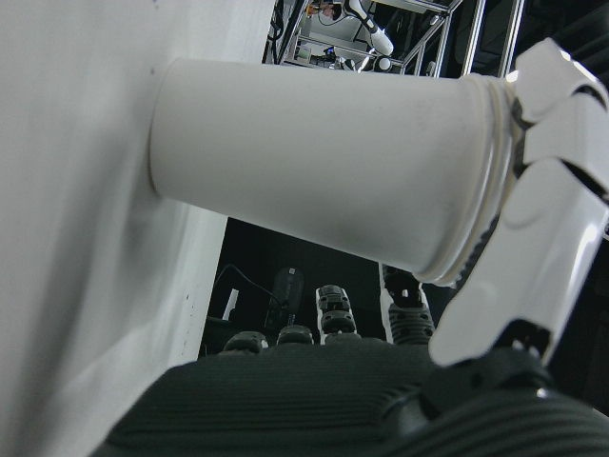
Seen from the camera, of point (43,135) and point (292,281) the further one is point (292,281).
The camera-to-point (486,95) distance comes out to 0.120 metres.
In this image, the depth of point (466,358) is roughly 0.074 metres.
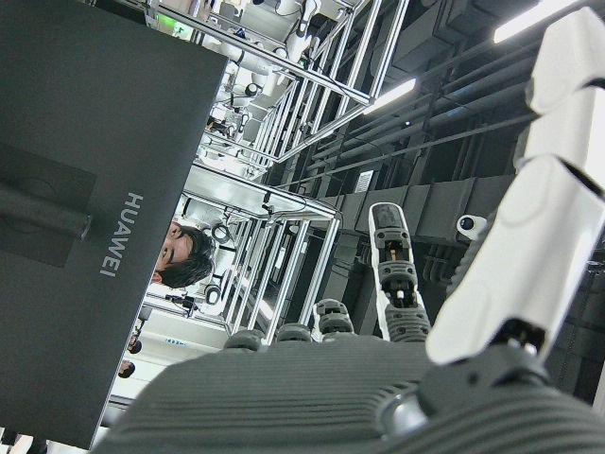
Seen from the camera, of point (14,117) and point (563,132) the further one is point (14,117).
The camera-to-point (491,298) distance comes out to 0.080 metres.
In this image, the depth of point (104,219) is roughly 0.539 metres.
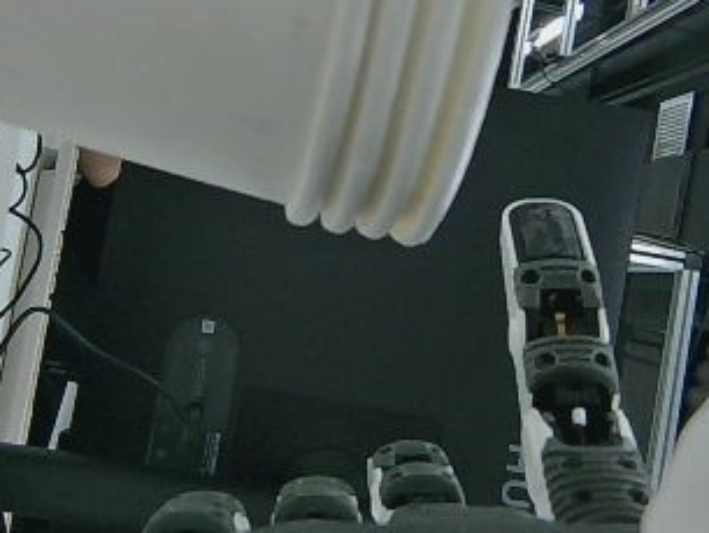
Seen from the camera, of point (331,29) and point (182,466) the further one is point (182,466).
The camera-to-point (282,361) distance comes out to 0.640 metres.
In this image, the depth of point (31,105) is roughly 0.155 metres.
